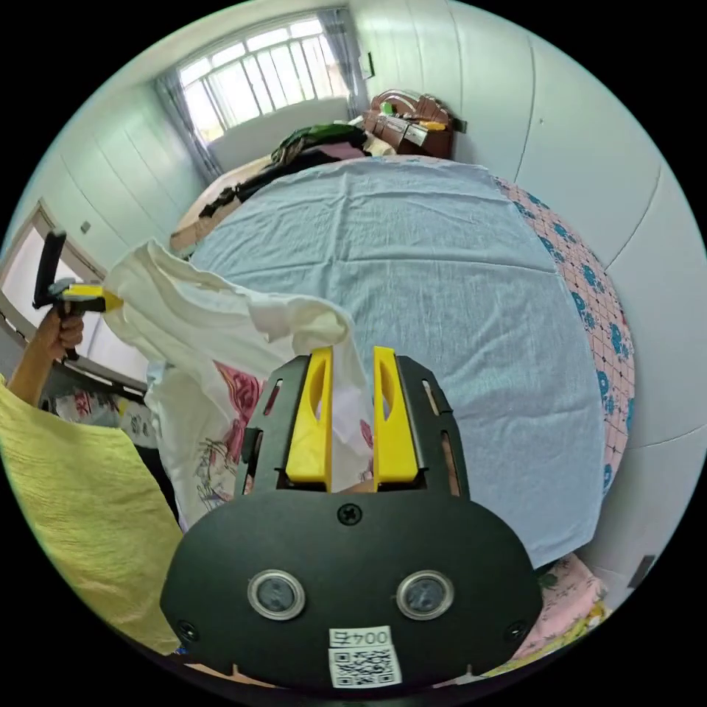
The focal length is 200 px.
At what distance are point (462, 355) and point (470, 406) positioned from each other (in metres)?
0.071

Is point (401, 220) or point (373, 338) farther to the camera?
point (401, 220)

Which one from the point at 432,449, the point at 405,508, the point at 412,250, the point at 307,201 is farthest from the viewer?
the point at 307,201

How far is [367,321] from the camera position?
0.303m

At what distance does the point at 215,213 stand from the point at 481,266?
1883 millimetres

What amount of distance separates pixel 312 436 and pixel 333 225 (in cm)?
46.7

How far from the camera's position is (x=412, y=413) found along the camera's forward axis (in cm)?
7.9

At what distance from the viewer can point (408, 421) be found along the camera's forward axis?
76 mm

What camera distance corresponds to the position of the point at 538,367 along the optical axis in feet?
0.780

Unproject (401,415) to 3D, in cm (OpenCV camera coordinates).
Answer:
(1.9, 2.3, 7.8)

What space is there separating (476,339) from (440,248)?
19.6 centimetres

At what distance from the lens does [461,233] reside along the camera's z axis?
35.2 cm

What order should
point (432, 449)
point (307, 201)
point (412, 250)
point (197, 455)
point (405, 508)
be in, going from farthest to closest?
point (307, 201) → point (412, 250) → point (197, 455) → point (432, 449) → point (405, 508)

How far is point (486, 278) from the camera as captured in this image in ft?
0.996

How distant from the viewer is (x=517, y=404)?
227 millimetres

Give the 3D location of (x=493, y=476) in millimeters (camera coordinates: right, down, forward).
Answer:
(178, 152, 202)

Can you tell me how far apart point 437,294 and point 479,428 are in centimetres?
20.8

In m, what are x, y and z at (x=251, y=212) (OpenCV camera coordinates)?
(-0.330, -0.466, 0.511)

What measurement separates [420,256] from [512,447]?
0.341 meters

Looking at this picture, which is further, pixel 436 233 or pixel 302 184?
pixel 302 184

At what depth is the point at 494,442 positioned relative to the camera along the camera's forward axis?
0.712 feet

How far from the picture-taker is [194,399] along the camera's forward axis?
29.2cm
